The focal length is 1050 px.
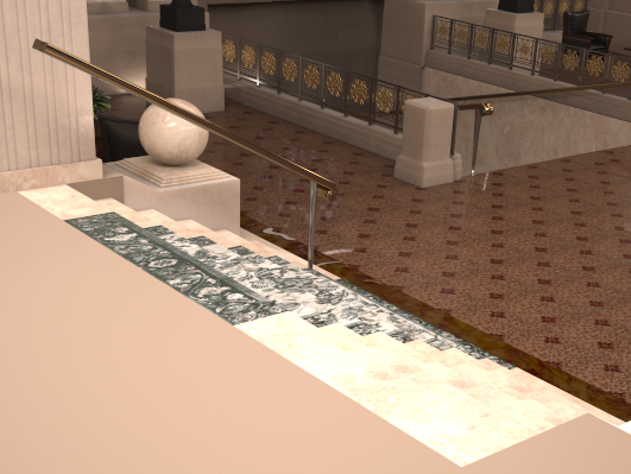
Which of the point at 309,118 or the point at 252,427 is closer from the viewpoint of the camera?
the point at 252,427

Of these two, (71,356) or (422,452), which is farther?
(71,356)

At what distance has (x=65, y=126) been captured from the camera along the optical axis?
7004 mm

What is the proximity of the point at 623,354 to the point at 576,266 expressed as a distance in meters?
1.73

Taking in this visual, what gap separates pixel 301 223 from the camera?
955cm

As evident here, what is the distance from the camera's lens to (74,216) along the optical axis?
6.47 meters

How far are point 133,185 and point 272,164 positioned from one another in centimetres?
405

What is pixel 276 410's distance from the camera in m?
4.27

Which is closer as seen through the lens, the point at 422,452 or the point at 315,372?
the point at 422,452

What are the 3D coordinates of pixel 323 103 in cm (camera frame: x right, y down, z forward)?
(11, -156, 1272)

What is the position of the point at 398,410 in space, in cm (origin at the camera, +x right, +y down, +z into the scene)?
(34, 72, 431)

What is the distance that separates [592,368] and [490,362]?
1.05 m

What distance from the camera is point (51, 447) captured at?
13.0 feet

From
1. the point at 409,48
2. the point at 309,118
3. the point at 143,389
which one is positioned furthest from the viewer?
the point at 409,48

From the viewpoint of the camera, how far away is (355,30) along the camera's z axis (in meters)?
25.6

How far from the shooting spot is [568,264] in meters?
8.85

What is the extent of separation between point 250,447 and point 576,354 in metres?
3.77

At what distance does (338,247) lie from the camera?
9.00 meters

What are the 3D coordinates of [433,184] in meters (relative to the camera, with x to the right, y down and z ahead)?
(1.22, -0.53, 10.86)

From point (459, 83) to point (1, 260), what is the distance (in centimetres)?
1183

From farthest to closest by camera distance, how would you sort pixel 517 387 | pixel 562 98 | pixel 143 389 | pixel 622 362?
1. pixel 562 98
2. pixel 622 362
3. pixel 517 387
4. pixel 143 389

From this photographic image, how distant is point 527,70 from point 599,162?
500cm

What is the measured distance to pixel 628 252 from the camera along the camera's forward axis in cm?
920
